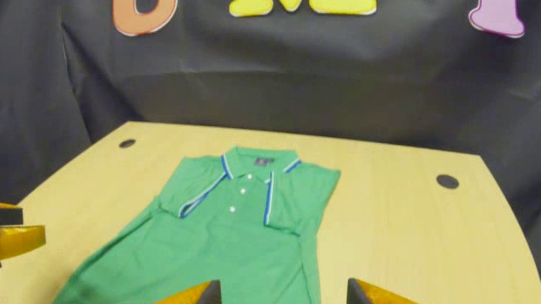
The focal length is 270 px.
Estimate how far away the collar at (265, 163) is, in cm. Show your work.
Actual size ≈ 17.0 cm
Edges: (222, 162), (298, 164)
Apparent size = √((298 - 222)² + (164 - 162)²) = 76 px
Depth = focal length · actual size / apparent size = 270 · 17.0 / 76 = 60.4 cm
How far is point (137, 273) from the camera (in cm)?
33.0
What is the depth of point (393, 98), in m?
0.593
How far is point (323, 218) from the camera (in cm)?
44.1
